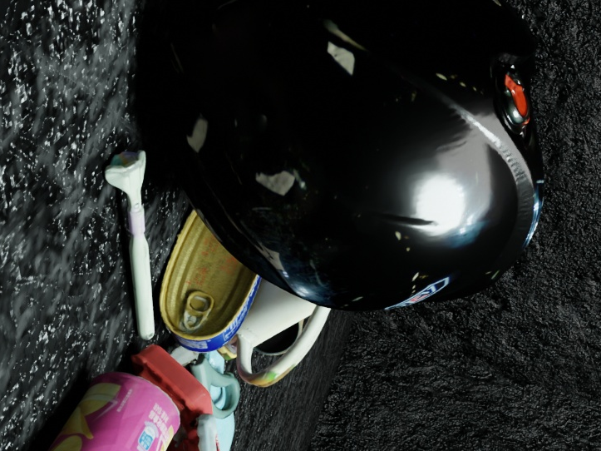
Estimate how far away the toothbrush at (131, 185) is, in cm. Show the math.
Opposite edges: (130, 151), (140, 338)
Physical size across the view ≈ 13.0 cm
Size in the image = √((140 − 130)² + (338 − 151)²) = 187 px
Focal length ≈ 760 px
Distance from the camera = focal length × physical size ÷ size in the image = 760 × 13.0 ÷ 187 = 52.8 cm
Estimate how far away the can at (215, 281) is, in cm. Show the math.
Opposite edges: (193, 211), (205, 352)
Physical size across the view ≈ 11.9 cm
Size in the image = √((205 − 193)² + (352 − 211)²) = 142 px
Distance from the camera = focal length × physical size ÷ size in the image = 760 × 11.9 ÷ 142 = 63.7 cm
